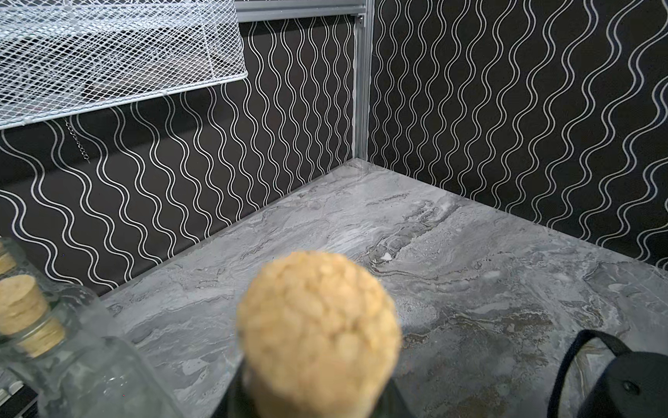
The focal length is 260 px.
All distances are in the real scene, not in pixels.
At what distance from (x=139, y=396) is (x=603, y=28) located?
29.09 inches

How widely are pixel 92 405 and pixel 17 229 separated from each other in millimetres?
397

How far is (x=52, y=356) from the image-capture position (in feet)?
0.440

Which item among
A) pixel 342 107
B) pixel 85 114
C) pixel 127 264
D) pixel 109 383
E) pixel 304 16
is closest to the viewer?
pixel 109 383

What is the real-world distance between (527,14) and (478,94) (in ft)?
0.486

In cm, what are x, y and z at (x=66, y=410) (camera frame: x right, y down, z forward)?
(-15.9, 11.3, 14.7)

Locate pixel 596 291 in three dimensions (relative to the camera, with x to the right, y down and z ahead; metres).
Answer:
(0.423, 0.124, 0.456)

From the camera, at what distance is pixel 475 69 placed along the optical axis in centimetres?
58.7

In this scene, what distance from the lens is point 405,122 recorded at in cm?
76.4

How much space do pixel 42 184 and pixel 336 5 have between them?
66.8cm

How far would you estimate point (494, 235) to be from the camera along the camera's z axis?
563mm

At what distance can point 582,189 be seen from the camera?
553mm

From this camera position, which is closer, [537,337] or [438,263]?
[537,337]

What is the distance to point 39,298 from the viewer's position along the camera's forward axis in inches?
4.87

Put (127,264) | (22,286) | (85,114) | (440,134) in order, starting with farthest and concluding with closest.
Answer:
(440,134)
(127,264)
(85,114)
(22,286)

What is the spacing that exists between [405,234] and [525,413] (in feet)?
1.012

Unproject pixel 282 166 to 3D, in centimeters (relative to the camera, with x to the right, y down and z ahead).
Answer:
(-14.2, -11.0, 69.6)

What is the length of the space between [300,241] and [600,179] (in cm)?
59.0

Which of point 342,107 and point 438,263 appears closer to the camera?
point 438,263

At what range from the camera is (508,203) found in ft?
2.171

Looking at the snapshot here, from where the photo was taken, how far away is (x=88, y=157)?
39.0cm

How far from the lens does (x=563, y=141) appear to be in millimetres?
538

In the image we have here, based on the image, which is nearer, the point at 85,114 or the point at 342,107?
the point at 85,114
